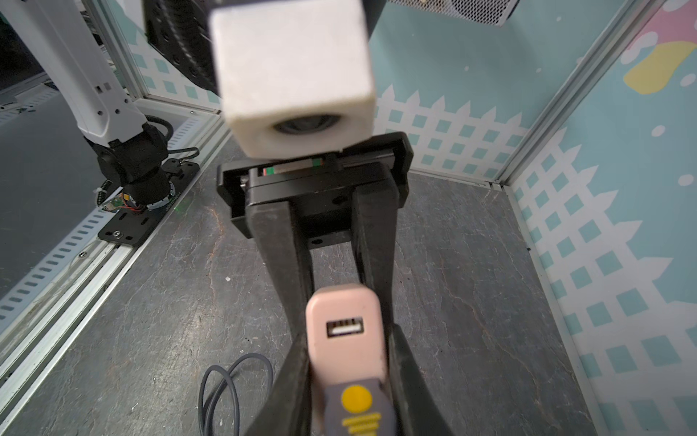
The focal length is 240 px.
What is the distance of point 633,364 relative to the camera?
1.106ft

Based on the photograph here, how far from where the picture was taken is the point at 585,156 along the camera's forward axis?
1.519 ft

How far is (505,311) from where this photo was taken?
16.36 inches

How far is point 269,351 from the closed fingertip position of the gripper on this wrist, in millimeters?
296

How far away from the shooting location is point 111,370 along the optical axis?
30.7cm

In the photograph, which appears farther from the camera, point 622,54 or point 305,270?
point 622,54

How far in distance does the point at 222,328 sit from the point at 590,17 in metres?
0.77

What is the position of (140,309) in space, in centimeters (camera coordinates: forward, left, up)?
(35.3, 29.3, -13.3)

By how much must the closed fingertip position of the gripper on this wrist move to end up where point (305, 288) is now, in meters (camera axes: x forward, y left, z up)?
(0.016, 0.018, 0.018)

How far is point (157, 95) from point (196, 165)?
12.71 inches

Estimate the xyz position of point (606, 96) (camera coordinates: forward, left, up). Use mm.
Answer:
(441, -478, 193)

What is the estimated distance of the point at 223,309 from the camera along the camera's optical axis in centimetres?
36.6

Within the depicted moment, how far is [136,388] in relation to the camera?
11.77 inches

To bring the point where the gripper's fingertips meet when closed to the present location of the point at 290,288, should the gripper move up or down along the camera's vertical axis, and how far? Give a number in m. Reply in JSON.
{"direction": "up", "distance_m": 0.019}

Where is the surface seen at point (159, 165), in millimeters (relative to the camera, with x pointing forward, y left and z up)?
(413, 312, 72)

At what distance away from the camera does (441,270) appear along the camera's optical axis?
1.474ft

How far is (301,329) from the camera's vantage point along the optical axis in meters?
0.11

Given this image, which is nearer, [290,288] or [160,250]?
[290,288]

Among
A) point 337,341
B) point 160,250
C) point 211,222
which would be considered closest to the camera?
point 337,341

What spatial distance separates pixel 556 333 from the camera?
1.320ft

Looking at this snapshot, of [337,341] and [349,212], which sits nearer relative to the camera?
[337,341]

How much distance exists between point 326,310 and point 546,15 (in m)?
0.62

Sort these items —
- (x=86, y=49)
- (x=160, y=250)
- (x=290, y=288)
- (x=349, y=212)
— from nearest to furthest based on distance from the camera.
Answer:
(x=290, y=288)
(x=349, y=212)
(x=86, y=49)
(x=160, y=250)

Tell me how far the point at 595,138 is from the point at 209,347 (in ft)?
2.37

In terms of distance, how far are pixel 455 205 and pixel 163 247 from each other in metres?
0.58

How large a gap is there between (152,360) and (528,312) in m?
0.58

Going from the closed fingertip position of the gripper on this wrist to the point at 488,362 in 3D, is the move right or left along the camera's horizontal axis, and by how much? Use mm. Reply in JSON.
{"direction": "right", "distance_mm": 216}
